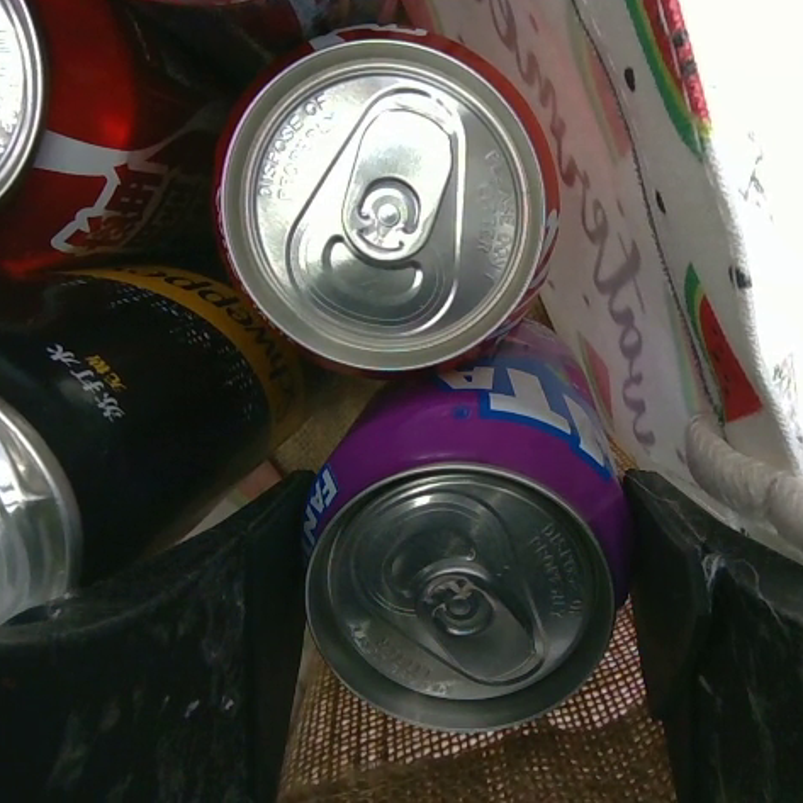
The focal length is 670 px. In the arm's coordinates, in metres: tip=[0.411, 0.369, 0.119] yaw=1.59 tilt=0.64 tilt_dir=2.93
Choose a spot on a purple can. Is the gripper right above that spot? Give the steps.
Purple can: pixel (467, 583)
Spot straight below the gripper: (473, 480)
Gap right in the image ≈ -0.007 m
Gap up in the image ≈ 0.001 m
Image right, in the arm's axes = (cos(yaw), sin(yaw)) = (cos(1.59), sin(1.59)) = (-0.019, 1.000)
Image up, in the arm's axes = (-sin(yaw), cos(yaw)) = (-1.000, -0.019)
Move = gap right × image right + gap up × image up = -0.007 × (-0.019, 1.000) + 0.001 × (-1.000, -0.019) = (-0.001, -0.007) m
Target = tip + move = (0.411, 0.369) + (-0.001, -0.007) = (0.410, 0.362) m
Length of the move = √((-0.001)² + (-0.007)²) = 0.007 m
Lined up (within 0.02 m)? 0.007 < 0.02, so yes
